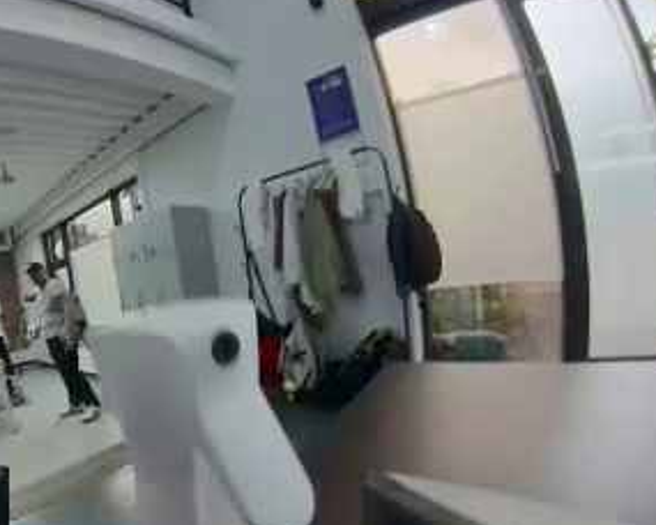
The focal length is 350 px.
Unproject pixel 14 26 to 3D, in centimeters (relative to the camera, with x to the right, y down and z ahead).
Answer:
(-129.5, -120.1, 104.3)

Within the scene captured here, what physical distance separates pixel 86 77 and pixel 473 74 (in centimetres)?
259.3

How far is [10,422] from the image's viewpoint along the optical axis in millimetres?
2217

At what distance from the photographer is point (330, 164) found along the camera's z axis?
209.8cm

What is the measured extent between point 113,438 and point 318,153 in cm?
272.0

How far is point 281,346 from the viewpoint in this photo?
2.162 meters

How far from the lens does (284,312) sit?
2.356m

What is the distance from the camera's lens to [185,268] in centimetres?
248.8

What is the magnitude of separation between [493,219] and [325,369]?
1.424 meters

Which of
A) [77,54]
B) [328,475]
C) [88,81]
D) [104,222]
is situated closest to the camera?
[328,475]

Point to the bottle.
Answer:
(212, 496)

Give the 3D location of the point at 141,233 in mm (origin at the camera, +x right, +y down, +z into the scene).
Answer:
(-1464, -266, 2550)

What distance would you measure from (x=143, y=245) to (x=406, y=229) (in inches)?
76.86

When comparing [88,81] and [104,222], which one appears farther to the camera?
[104,222]

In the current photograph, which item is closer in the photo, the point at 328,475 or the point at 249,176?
the point at 328,475

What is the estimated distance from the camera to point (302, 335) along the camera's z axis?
2126 mm

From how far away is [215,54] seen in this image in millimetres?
2351

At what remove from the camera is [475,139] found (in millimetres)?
2316
